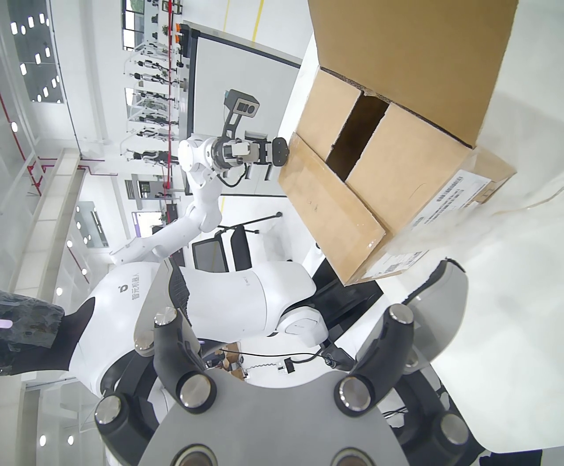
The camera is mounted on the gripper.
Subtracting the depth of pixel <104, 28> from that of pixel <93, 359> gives -2.92 meters.
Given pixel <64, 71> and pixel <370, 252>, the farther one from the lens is pixel <64, 71>.
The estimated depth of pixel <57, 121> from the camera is 4.18 meters.
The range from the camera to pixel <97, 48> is 3.51 meters.
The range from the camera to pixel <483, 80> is 0.14 meters.
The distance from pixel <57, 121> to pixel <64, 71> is 1.13 meters.
